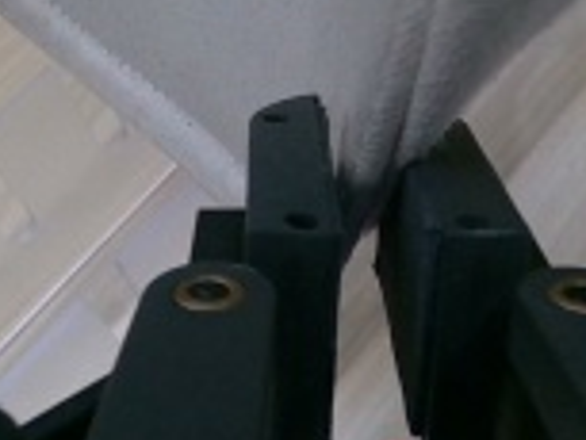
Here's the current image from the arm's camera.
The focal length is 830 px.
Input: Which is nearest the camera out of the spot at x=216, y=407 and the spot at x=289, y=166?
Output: spot at x=216, y=407
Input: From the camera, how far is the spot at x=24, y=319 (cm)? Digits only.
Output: 26.5
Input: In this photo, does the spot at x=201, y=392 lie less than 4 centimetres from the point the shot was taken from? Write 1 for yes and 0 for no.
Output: 0
